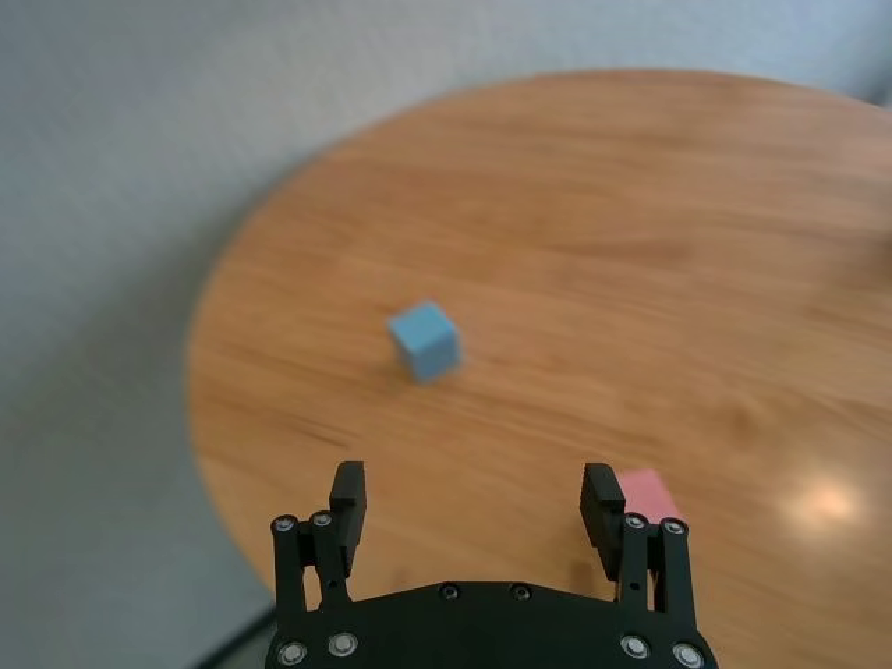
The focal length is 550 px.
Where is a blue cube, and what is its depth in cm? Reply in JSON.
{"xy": [423, 340], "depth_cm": 30.7}
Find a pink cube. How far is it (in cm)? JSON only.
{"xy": [643, 498], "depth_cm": 22.9}
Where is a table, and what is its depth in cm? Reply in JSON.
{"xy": [669, 250], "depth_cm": 37.6}
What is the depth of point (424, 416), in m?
0.310
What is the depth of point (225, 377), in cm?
35.1
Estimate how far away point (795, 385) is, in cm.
29.2
